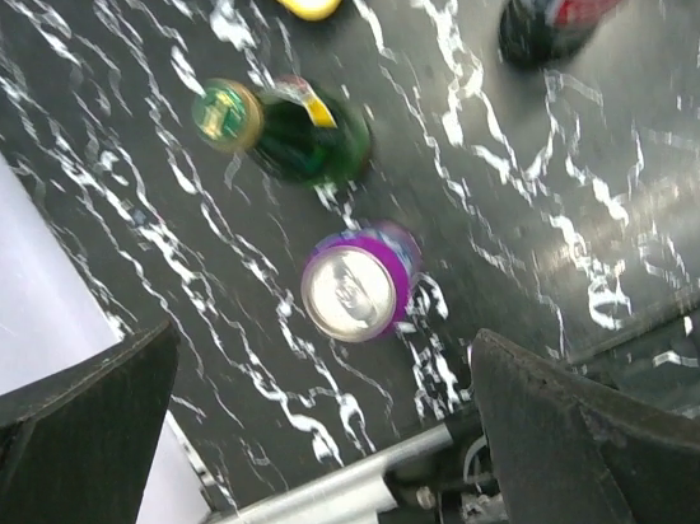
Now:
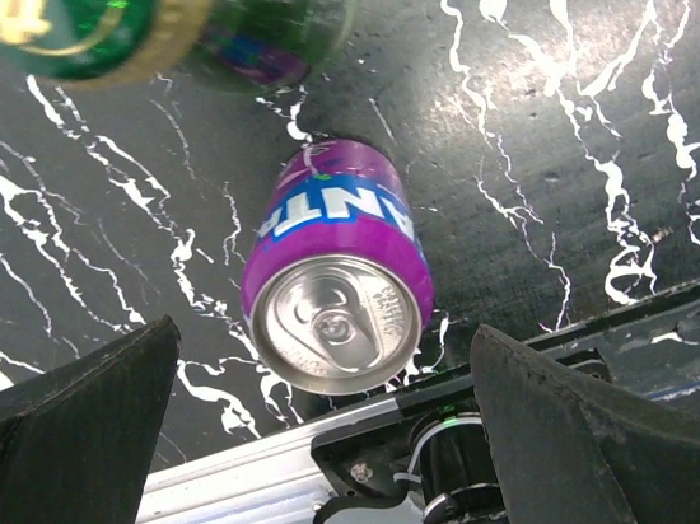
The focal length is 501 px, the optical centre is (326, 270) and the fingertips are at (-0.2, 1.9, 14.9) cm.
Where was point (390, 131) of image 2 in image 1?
[405, 213]
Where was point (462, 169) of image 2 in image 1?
[458, 233]
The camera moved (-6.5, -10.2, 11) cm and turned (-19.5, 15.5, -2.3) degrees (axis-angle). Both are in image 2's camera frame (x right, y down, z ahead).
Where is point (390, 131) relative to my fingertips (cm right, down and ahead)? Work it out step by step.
Same point in image 1: (405, 213)
Lens distortion: small
Without the rotation = (405, 213) rotated by (19.5, -15.5, 2.3) degrees = (274, 27)
Parallax in x = 274 − 390 = -116 px
Pixels from centre = 274 − 326 = -52 px
Depth = (focal length × move right − pixels from centre × move ahead) / parallax = (501 × (-6.5) − (-52) × 11) / (-116) = (-3256.5 − (-572)) / (-116) = -2684.5 / (-116) = 23.1 cm
Right of the camera = (x − centre x) × depth / focal length = (390 − 326) × 23.1 / 501 = 3.0 cm
Down from the camera = (y − centre y) × depth / focal length = (131 − 270) × 23.1 / 501 = -6.4 cm
From the fingertips = (right, down, depth) − fingertips = (3.0, -6.4, 23.1) − (-0.2, 1.9, 14.9) = (3.2, -8.3, 8.2) cm
Would closing now pinch that exact spot? no
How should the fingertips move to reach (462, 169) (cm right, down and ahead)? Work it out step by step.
Same point in image 1: (458, 233)
Lens distortion: small
Without the rotation = (458, 233) rotated by (19.5, -15.5, 2.3) degrees = (328, 57)
Parallax in x = 328 − 462 = -134 px
Pixels from centre = 328 − 326 = 2 px
Depth = (focal length × move right − pixels from centre × move ahead) / parallax = (501 × (-6.5) − 2 × 11) / (-134) = (-3256.5 − 22) / (-134) = -3278.5 / (-134) = 24.5 cm
Right of the camera = (x − centre x) × depth / focal length = (462 − 326) × 24.5 / 501 = 6.7 cm
Down from the camera = (y − centre y) × depth / focal length = (169 − 270) × 24.5 / 501 = -4.9 cm
From the fingertips = (right, down, depth) − fingertips = (6.7, -4.9, 24.5) − (-0.2, 1.9, 14.9) = (6.9, -6.8, 9.6) cm
Would closing now pinch that exact spot? no
